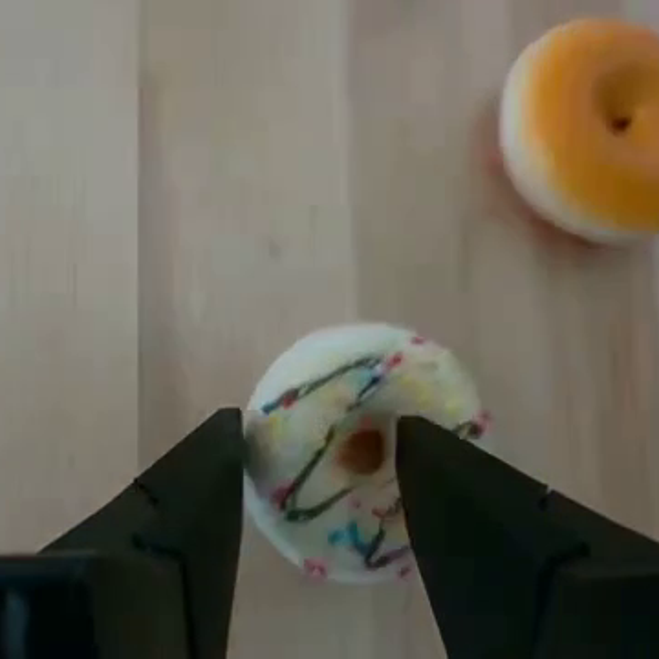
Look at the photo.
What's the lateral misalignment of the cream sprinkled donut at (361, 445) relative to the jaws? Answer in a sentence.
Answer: The TCP must translate sideways to align with the cream sprinkled donut at (361, 445), by 0.007 m right.
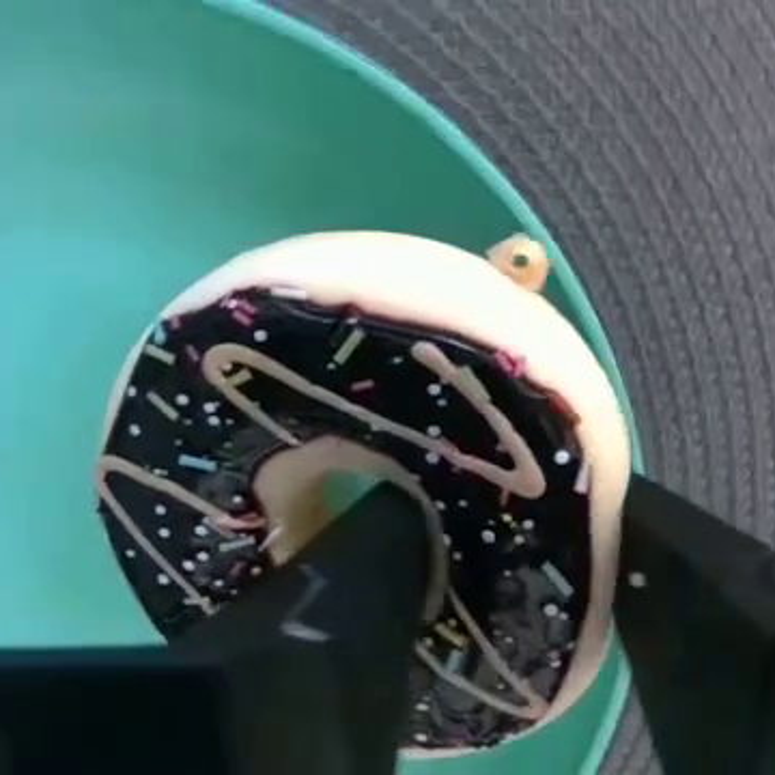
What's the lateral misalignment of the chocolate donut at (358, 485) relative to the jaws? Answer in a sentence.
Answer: The TCP must translate sideways to align with the chocolate donut at (358, 485), by 0.024 m left.
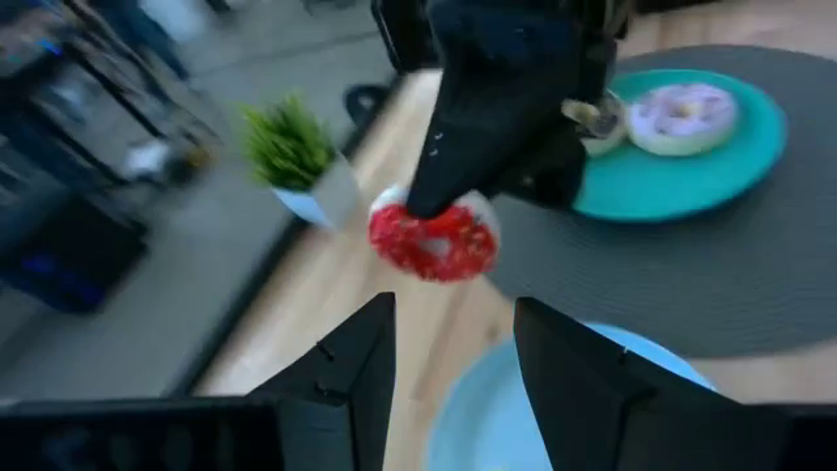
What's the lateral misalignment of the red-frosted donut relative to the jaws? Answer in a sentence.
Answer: The TCP must translate sideways to align with the red-frosted donut, by 0.007 m left.
